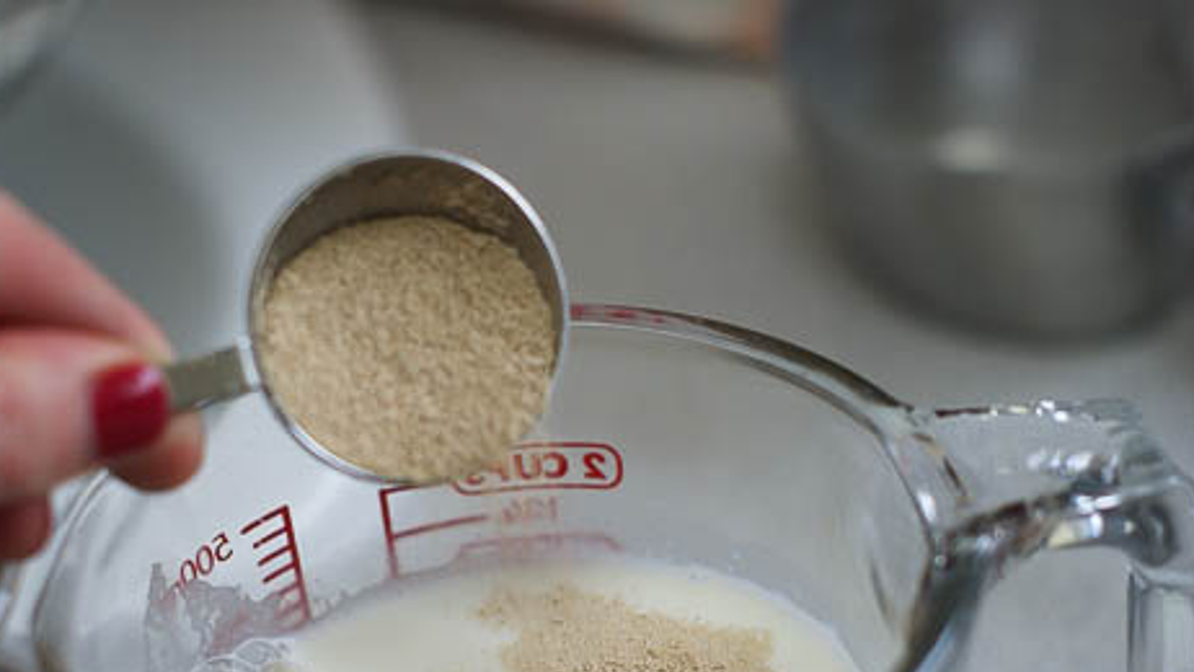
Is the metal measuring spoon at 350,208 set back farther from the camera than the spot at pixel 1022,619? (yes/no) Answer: no
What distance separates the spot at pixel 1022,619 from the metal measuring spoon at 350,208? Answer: 165 millimetres
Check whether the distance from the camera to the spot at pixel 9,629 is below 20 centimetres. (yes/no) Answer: no
